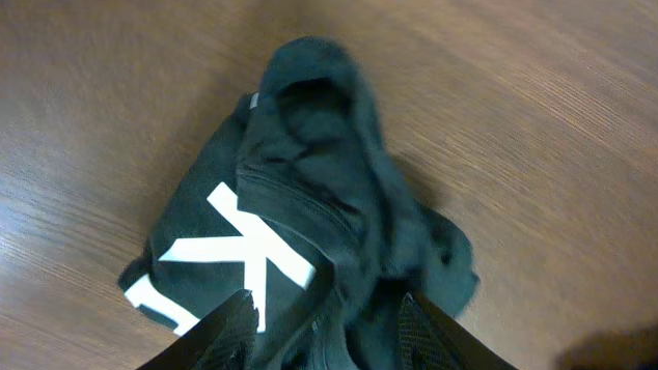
How far away does the spot at pixel 62,276 sit from the point where this was shot (inches)? Answer in JSON. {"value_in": 9.8}
i need the depth for the spot at pixel 630,308
Use inches. Answer in JSON. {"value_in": 11.9}
Depth of the spot at pixel 177,130 from the viewer (inches)? Answer in JSON. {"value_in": 9.9}
